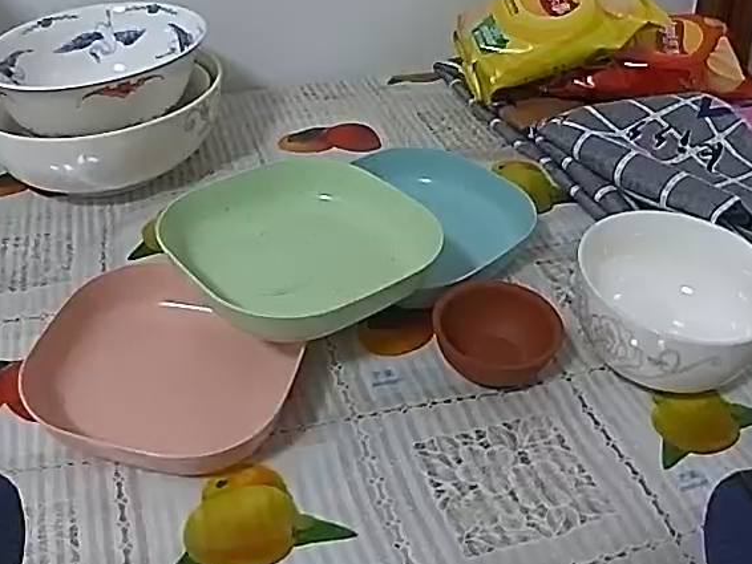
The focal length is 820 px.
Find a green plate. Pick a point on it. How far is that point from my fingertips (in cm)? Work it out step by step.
Where the fingertips would meet: pixel (364, 457), depth: about 13.1 cm
Green plate: pixel (295, 246), depth: about 48.5 cm
Forward = object depth - fingertip depth = 48.5 - 13.1 = 35.4 cm
Right of the fingertips: about -4.1 cm
Down from the fingertips: about -3.4 cm
Total distance = sqrt(forward^2 + right^2 + down^2) = sqrt(35.4^2 + (-4.1)^2 + (-3.4)^2) = 35.8 cm
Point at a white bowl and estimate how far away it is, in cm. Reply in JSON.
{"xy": [679, 305], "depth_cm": 46.8}
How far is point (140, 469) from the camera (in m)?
0.380
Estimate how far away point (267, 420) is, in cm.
37.5
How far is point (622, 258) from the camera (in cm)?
47.2
